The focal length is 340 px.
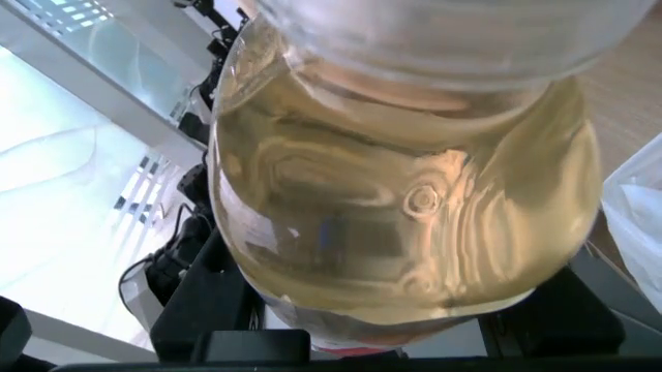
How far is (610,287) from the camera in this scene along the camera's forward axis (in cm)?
95.8

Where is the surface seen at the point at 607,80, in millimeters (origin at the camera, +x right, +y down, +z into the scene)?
(478, -181, 565)

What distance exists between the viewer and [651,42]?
21.72 inches

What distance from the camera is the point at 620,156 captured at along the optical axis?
48.2 cm

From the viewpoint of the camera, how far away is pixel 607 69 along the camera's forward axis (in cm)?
57.6

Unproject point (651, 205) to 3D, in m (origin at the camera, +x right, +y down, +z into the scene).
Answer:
(0.331, 0.020, 0.339)

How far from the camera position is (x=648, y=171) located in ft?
1.155

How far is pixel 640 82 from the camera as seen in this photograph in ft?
1.719

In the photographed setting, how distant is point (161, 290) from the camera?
0.592 metres

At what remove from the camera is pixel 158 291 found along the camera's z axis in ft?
1.939

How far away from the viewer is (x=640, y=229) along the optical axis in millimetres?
334
